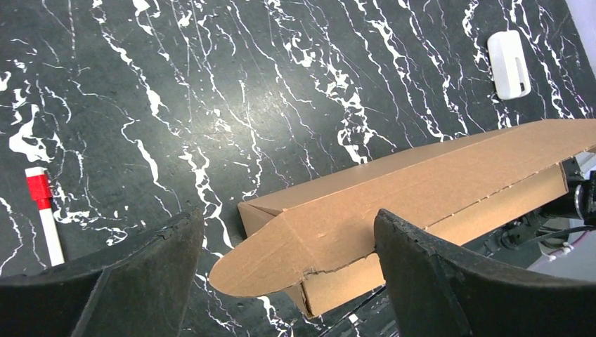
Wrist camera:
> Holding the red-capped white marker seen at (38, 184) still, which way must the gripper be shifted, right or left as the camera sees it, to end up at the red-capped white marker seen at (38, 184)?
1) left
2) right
1
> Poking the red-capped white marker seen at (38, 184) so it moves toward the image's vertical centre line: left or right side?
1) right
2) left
2
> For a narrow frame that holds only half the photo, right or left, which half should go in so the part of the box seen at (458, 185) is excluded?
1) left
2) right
1
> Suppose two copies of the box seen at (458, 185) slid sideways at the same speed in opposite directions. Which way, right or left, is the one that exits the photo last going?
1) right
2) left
2
